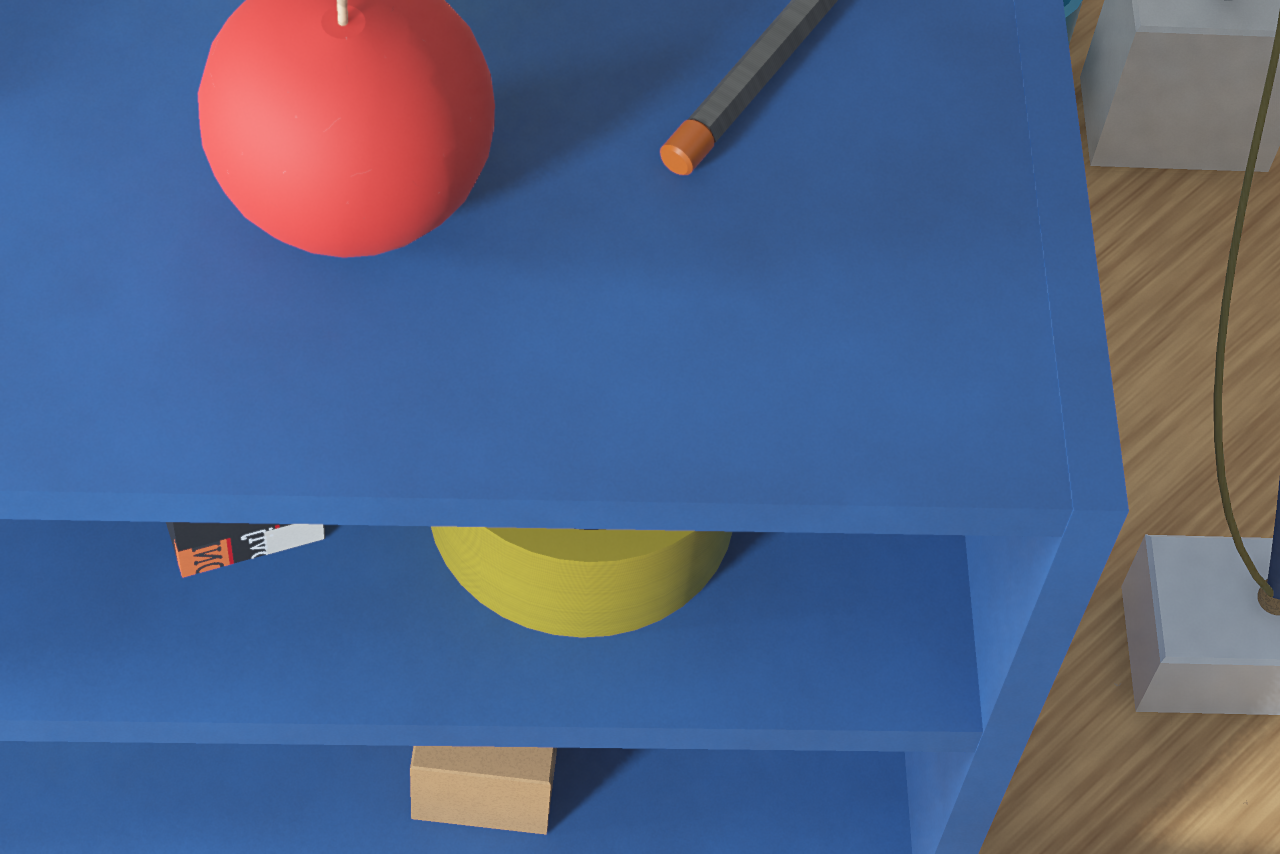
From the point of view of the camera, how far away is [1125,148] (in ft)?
4.192

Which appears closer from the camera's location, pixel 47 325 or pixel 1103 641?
pixel 47 325

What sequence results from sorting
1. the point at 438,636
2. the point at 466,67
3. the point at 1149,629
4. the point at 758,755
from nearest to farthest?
the point at 466,67 < the point at 438,636 < the point at 758,755 < the point at 1149,629

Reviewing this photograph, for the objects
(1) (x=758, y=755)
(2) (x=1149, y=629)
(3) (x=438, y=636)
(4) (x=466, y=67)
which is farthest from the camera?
(2) (x=1149, y=629)

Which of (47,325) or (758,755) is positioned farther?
(758,755)

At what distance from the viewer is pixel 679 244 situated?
0.731 meters

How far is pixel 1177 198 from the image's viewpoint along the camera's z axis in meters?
1.285

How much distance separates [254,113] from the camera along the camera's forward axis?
0.671m

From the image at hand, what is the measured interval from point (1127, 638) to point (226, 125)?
1.955 ft

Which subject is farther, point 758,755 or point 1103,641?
point 1103,641

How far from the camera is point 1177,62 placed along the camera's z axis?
1.223 metres

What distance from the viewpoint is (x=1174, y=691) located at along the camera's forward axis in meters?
1.120

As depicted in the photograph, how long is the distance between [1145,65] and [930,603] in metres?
0.472

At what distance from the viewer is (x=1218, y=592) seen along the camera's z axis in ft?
3.656

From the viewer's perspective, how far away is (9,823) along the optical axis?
919 mm

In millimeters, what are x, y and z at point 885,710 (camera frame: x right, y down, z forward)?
(75, 86, 812)

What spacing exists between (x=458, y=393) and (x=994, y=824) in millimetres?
482

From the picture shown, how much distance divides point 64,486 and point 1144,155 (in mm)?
732

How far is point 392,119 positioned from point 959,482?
174 millimetres

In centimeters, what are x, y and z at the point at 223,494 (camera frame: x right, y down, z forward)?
(-10.6, 1.7, 68.1)

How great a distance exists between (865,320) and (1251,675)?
0.451 metres

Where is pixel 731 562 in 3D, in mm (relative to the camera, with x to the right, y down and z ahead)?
(29, 42, 836)

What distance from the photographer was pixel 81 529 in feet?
2.714
